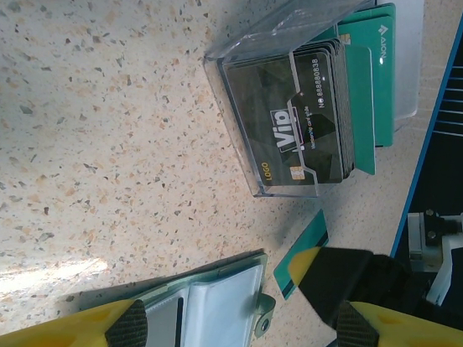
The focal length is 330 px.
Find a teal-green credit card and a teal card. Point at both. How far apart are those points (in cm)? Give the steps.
Teal-green credit card: at (374, 33), depth ≈ 18.4 cm
Teal card: at (357, 54), depth ≈ 16.9 cm
Gap in the image plane ≈ 2.4 cm
Depth gap = 18.4 − 16.9 = 1.5 cm
Distance = √(gap in the image plane² + depth gap²) = √(2.4² + 1.5²) = 2.8 cm
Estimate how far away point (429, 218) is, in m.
0.256
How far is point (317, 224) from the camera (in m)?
0.332
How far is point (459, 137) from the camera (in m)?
0.559
